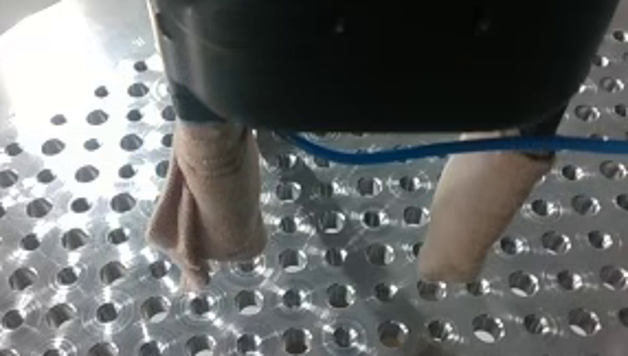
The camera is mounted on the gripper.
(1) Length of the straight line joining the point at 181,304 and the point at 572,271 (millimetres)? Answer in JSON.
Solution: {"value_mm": 122}
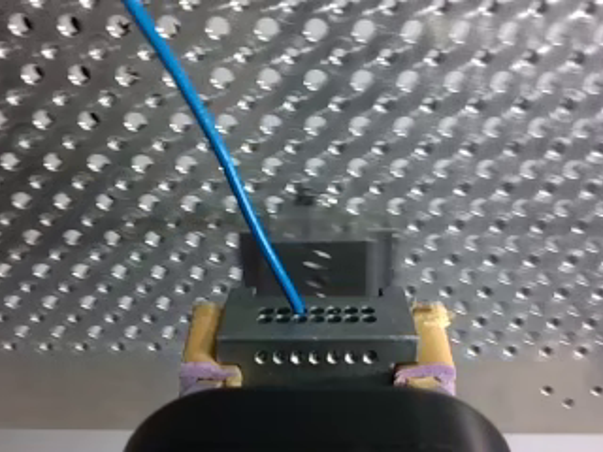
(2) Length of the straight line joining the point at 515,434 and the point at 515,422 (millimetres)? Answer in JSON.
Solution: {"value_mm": 10}
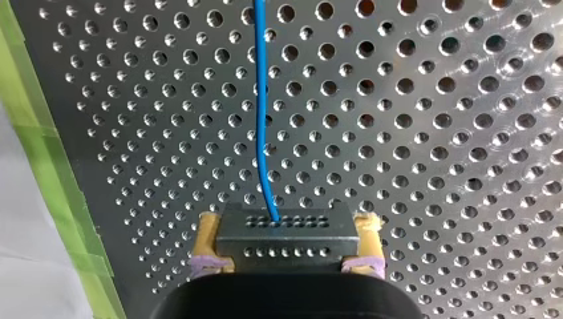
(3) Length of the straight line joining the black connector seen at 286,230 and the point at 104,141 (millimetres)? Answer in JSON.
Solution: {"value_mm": 215}
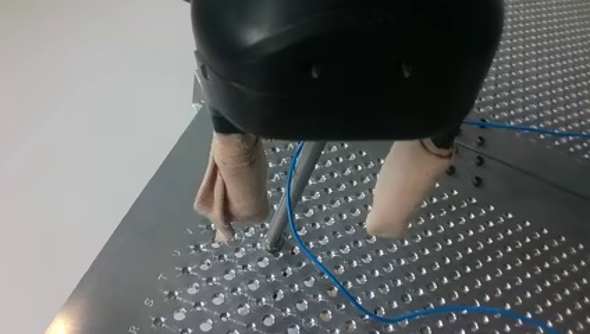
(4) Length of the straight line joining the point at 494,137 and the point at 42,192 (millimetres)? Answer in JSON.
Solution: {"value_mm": 456}
